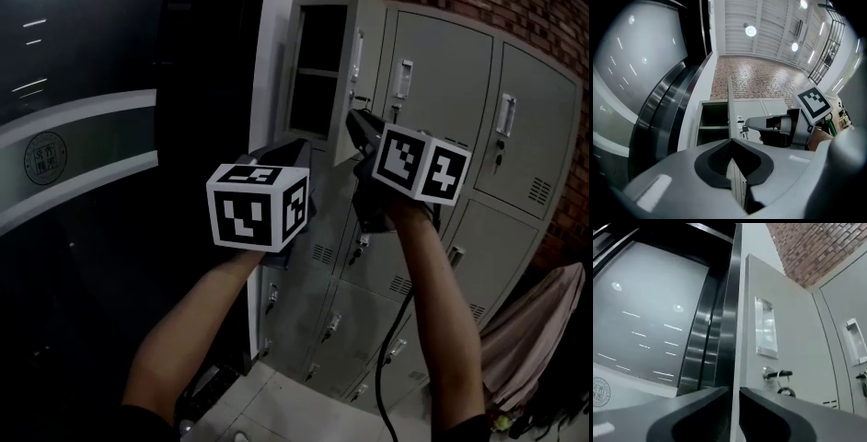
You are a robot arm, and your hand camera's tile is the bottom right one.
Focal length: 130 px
Query: depth of the spot at column 824, row 251
Answer in m. Round it. Number only.
Result: 0.76
Query: The spot at column 748, row 246 closer than the spot at column 678, row 288?
Result: nope
Query: Tell me the distance from the viewpoint to the spot at column 819, row 223. Answer in m. Round it. Number only.
Result: 0.82
